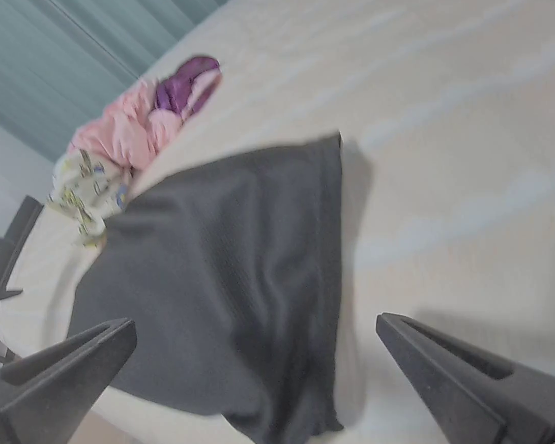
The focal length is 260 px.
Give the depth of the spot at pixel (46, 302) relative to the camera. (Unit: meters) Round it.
0.42 meters
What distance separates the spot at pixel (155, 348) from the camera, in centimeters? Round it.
16 centimeters
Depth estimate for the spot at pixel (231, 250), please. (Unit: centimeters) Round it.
15 centimeters
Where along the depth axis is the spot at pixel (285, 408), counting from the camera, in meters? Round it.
0.11 meters
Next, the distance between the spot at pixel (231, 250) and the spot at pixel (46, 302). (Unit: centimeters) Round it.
54 centimeters
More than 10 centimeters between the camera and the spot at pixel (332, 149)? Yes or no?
yes
